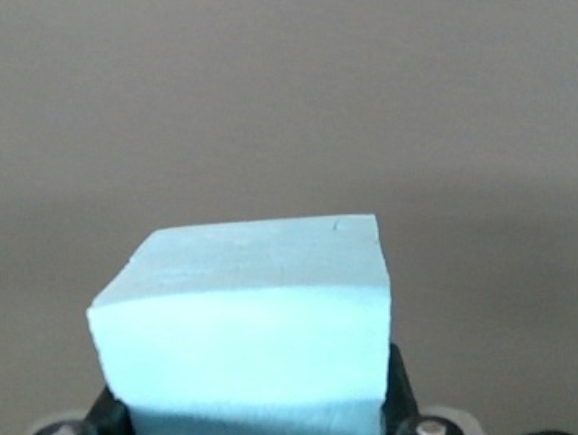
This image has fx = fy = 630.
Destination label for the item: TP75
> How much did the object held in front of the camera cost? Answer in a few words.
Can't tell from the photo.
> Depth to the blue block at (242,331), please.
5.1 inches
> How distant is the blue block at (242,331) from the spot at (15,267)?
14.6 inches
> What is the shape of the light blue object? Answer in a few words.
A rough, box-like block.
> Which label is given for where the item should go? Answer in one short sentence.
The item should go to TP75.
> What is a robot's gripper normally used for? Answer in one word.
Grasping
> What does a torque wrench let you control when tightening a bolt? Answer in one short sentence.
It lets you control how much turning force is applied to the bolt.
